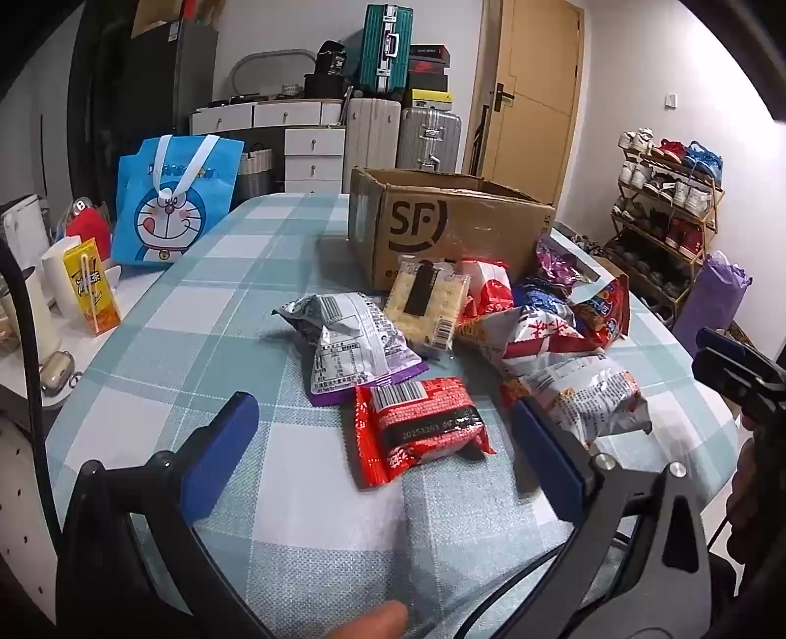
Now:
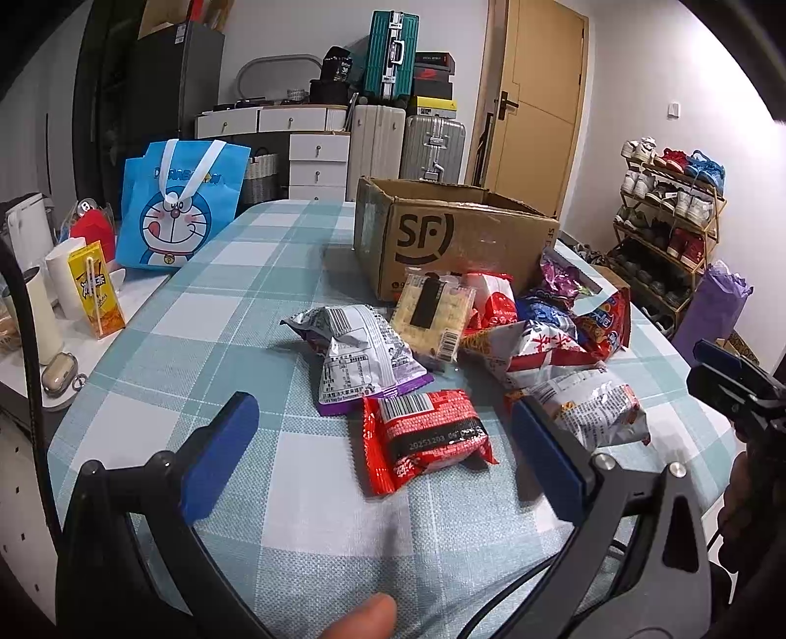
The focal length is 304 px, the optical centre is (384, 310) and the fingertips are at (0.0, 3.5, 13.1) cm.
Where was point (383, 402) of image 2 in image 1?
[375, 391]
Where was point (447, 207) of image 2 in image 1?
[440, 194]
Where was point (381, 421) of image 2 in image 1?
[374, 410]
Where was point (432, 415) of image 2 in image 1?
[426, 404]
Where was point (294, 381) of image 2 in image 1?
[287, 372]
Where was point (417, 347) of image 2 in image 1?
[411, 335]
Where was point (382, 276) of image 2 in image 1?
[376, 264]
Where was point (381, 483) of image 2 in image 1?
[374, 474]
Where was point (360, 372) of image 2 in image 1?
[352, 361]
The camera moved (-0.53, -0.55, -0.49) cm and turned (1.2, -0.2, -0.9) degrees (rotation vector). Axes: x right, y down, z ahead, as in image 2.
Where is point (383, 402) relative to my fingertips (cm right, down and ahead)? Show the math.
Same point in image 1: (375, 391)
Lens distortion: small
With the camera's turn undone = (375, 391) rotated by (-1.2, 0.2, 0.9) degrees = (375, 398)
Disparity in x = 375 - 383 = -8 px, too small to triangulate
Depth by eye: about 21.6 cm
Right of the camera: about -0.1 cm
Down from the camera: about 6.7 cm
Offset = (right, down, depth) - fingertips = (-0.1, 6.7, 21.6) - (0.0, 3.5, 13.1) = (-0.1, 3.2, 8.5) cm
If I closed now, would that point be between the fingertips? no
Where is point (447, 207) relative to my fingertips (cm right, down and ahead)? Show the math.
Same point in image 1: (440, 194)
Lens distortion: small
With the camera's turn undone = (440, 194) rotated by (-1.2, 0.2, 0.9) degrees = (442, 202)
Disparity in x = 442 - 447 = -5 px, too small to triangulate
Depth by eye: about 30.6 cm
Right of the camera: about 6.6 cm
Down from the camera: about -11.0 cm
Offset = (right, down, depth) - fingertips = (6.6, -11.0, 30.6) - (0.0, 3.5, 13.1) = (6.6, -14.5, 17.5) cm
If I closed now, would that point be between the fingertips? no
